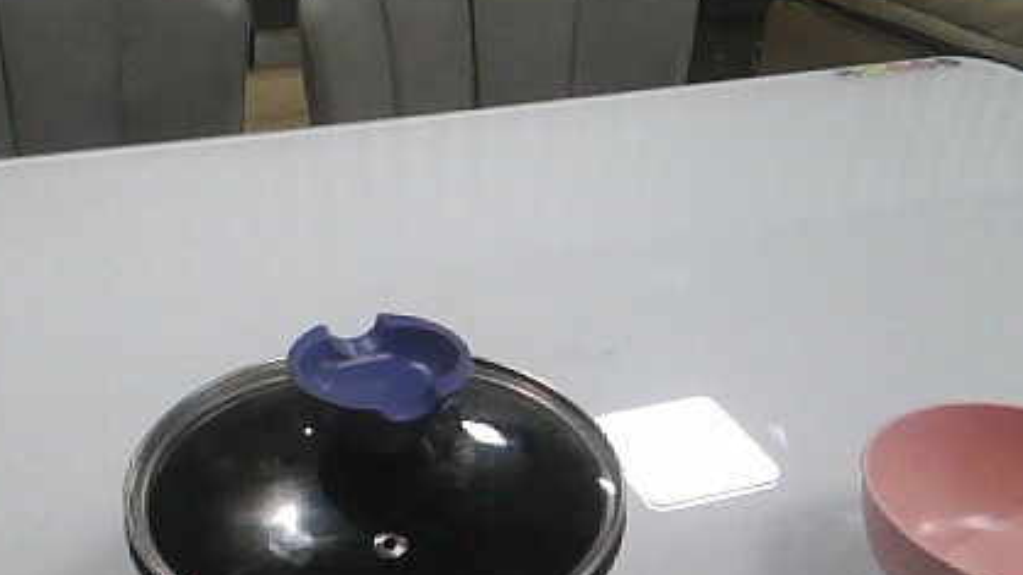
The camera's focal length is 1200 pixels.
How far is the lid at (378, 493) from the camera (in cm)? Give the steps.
True span ~ 16.9 cm
Endpoints: (128, 493), (622, 493)
Span in pixels = 622 - 128 = 494 px
Distance from the camera = focal length * true span / span in pixels = 1200 * 16.9 / 494 = 41.1 cm
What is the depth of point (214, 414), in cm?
45.1
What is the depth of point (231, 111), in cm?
131.1
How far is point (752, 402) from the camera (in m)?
0.63
